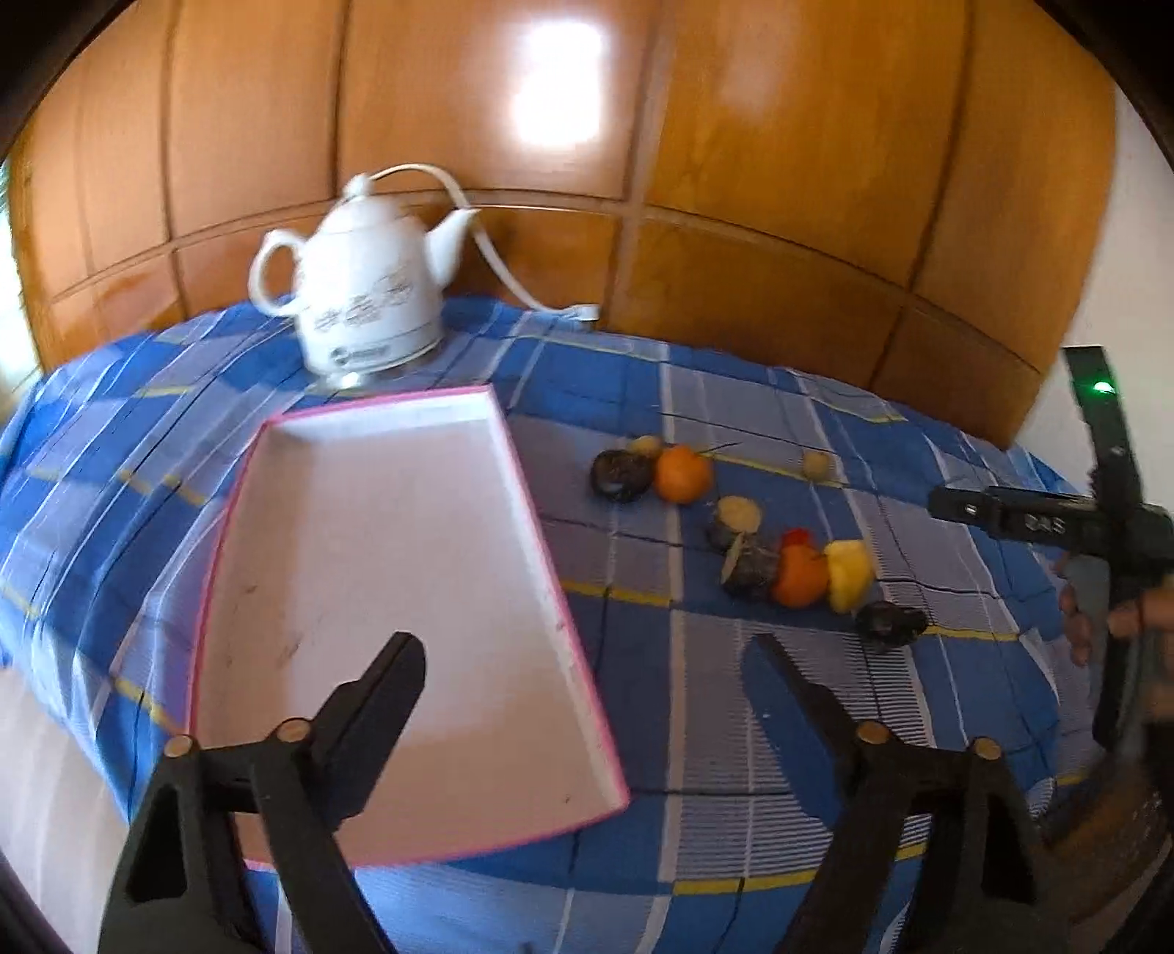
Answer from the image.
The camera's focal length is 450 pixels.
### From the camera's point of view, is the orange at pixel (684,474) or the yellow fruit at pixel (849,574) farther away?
orange

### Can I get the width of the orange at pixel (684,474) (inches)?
1.6

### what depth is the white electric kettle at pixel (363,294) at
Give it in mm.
324

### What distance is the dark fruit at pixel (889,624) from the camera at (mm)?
224

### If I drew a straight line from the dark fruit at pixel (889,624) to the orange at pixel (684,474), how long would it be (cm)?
17.0

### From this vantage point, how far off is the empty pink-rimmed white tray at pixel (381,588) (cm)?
23.0

